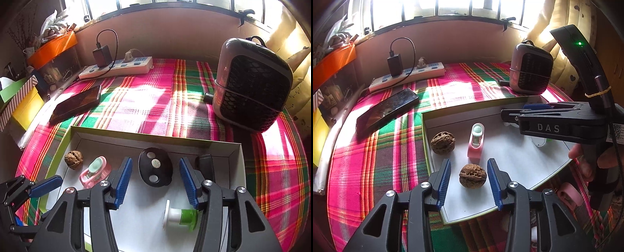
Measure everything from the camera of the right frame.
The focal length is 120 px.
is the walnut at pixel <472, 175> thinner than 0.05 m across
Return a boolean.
True
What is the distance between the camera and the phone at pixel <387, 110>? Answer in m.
0.205
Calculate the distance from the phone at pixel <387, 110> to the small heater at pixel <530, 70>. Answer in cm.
33.4
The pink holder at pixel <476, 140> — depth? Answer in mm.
154
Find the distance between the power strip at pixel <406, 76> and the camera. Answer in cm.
29.2
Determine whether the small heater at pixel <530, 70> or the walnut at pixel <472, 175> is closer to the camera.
walnut
